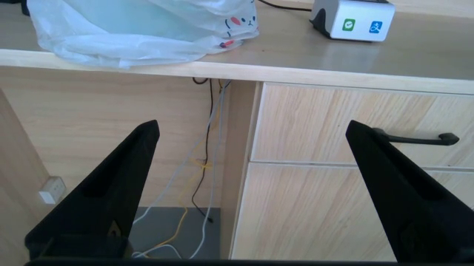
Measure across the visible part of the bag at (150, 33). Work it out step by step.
Physical span ≈ 25.9 cm
Edges: (37, 33), (258, 33)
Span in the image = 258 − 37 = 221 px
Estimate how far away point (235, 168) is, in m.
0.491
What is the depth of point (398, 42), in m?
0.410
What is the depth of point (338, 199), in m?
0.447
